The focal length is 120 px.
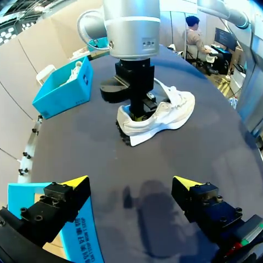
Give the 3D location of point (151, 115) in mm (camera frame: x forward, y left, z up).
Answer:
(299, -54, 41)

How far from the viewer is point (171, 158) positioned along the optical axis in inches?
12.34

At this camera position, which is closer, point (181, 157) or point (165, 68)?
point (181, 157)

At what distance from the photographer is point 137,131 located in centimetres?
31.3

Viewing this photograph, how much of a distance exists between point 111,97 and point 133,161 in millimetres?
197

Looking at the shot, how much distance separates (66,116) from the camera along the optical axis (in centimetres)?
50.5

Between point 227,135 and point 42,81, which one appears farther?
point 42,81

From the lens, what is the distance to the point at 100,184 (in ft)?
1.01

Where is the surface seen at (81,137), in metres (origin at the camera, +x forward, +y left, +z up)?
(0.414, 0.189, -0.021)

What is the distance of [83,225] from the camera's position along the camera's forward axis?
0.20m

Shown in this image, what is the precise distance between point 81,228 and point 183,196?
0.26 metres

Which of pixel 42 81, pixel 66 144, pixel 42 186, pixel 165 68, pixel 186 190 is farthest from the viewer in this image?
pixel 42 81

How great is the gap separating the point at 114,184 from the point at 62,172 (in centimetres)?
20.7

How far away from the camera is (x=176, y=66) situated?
589 millimetres

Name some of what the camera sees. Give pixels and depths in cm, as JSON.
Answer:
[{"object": "shoe", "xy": [168, 112], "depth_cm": 29.9}]

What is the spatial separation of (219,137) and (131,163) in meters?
0.31

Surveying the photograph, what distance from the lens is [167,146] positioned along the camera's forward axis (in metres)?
0.34

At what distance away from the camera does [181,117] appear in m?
0.34
